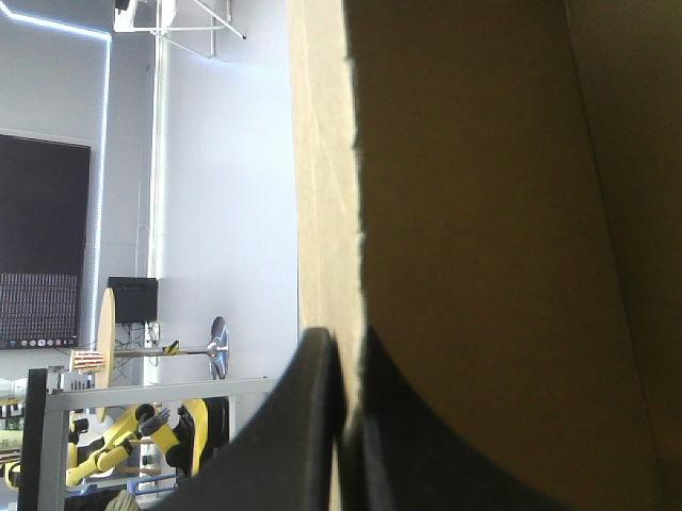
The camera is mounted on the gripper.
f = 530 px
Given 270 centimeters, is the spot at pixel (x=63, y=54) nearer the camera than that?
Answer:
No.
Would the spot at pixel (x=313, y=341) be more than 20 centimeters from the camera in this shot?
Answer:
No.
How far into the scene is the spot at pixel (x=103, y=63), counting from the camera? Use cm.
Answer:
404.0 centimeters or so.
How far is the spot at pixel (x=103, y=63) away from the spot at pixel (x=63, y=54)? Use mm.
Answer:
Somewhere around 274 millimeters.
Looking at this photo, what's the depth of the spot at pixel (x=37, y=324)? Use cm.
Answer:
It's 357.0 centimeters away.
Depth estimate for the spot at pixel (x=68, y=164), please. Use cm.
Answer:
Depth: 381.1 centimeters.
